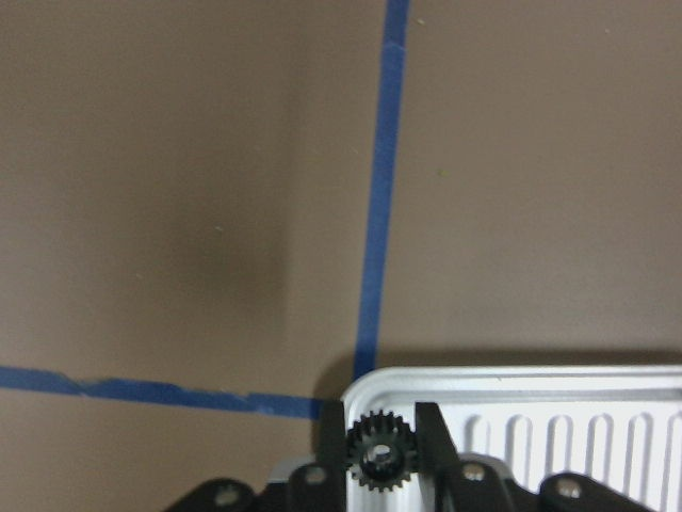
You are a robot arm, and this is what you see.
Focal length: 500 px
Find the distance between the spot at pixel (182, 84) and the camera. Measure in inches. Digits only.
8
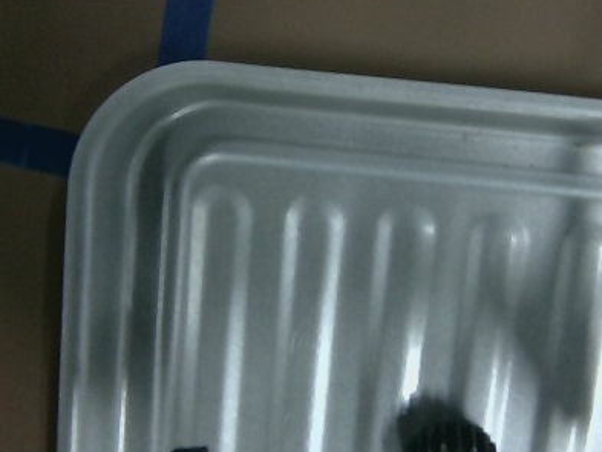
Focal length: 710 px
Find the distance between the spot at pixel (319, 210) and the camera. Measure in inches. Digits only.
6
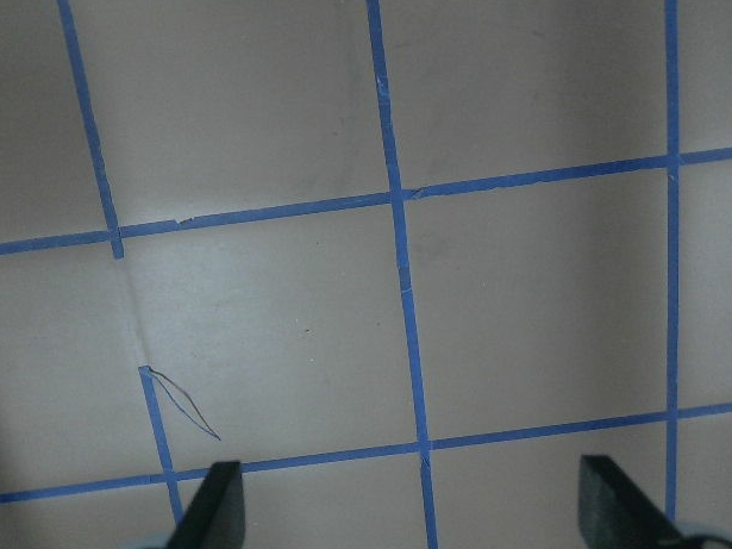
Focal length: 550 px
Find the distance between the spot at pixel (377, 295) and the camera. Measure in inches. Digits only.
20
